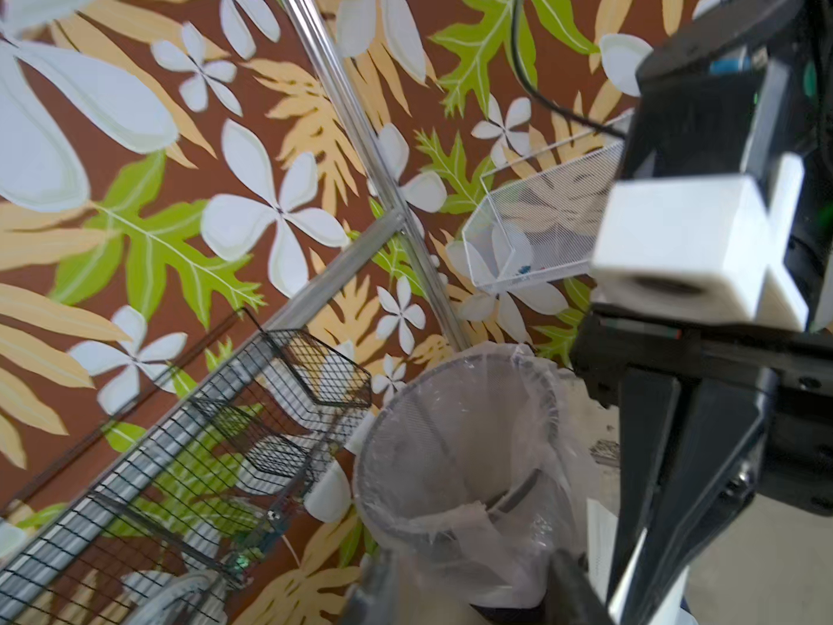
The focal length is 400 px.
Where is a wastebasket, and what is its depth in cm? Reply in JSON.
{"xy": [472, 472], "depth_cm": 59.0}
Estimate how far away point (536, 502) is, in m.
0.351
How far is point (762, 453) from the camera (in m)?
0.144
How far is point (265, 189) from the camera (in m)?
0.559
